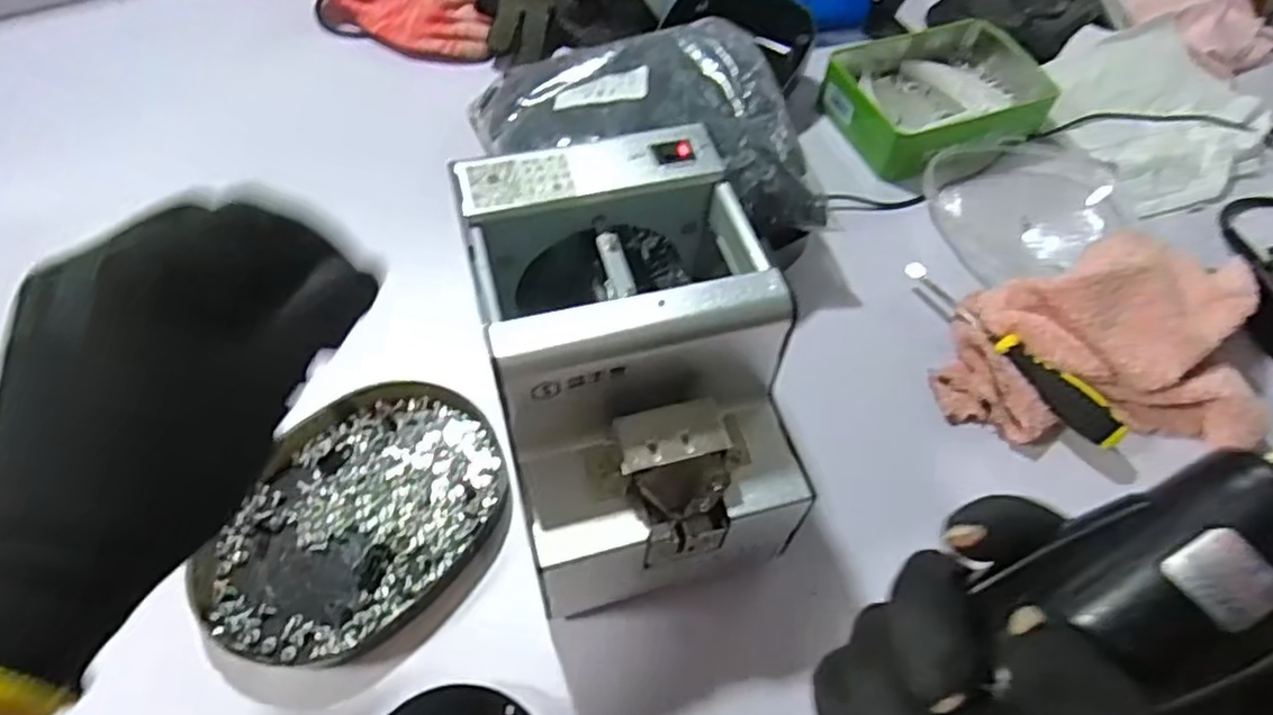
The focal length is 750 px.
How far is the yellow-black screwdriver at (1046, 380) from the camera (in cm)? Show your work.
Edges: (905, 267), (1121, 440)
True size across the view ≈ 17.1 cm
Size in pixels = √((1121 - 905)² + (440 - 267)²) = 277 px
Depth = focal length · true size / size in pixels = 750 · 17.1 / 277 = 46.3 cm
